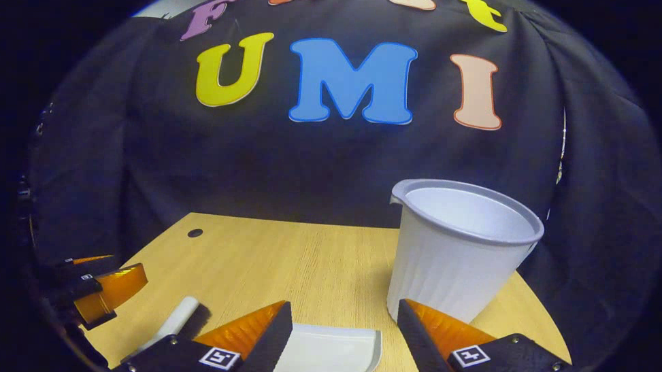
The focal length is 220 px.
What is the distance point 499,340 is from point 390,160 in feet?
1.830

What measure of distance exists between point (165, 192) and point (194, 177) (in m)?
0.189

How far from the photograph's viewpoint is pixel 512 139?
49.9 cm

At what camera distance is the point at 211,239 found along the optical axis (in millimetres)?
491

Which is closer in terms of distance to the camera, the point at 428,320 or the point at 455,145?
the point at 428,320

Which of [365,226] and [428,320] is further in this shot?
[365,226]

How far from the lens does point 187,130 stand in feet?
1.962

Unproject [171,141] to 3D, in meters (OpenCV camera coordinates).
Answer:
(-0.568, -0.202, 0.613)

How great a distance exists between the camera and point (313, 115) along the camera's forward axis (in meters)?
0.556

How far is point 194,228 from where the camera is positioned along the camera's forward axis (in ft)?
1.784

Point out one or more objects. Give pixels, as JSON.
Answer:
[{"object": "broom", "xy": [177, 321]}, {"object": "white ribbed garbage bin", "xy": [456, 252]}, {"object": "white dustpan", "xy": [325, 366]}]

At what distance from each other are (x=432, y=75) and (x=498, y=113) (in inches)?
9.59

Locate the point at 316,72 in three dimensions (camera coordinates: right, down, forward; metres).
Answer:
(-0.045, -0.354, 0.519)

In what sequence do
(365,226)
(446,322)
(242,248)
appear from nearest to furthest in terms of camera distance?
1. (446,322)
2. (242,248)
3. (365,226)

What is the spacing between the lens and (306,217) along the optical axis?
25.73 inches

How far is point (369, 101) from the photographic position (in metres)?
0.531

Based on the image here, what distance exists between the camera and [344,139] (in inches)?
22.54

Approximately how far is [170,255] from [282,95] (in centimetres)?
54.4
